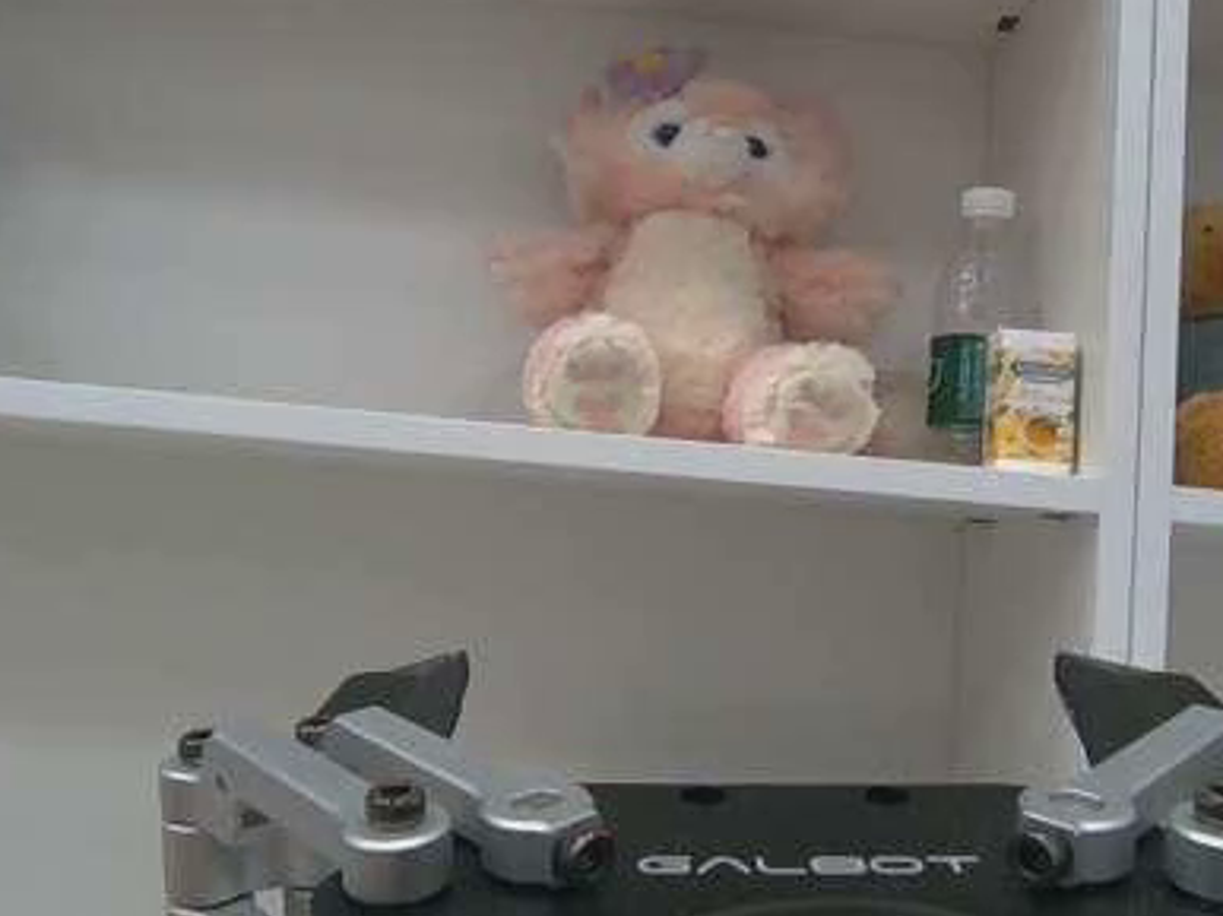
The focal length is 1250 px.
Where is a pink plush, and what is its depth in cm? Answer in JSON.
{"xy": [695, 318], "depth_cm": 71.5}
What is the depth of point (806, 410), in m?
0.646
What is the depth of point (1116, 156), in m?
0.655
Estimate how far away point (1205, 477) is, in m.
0.658
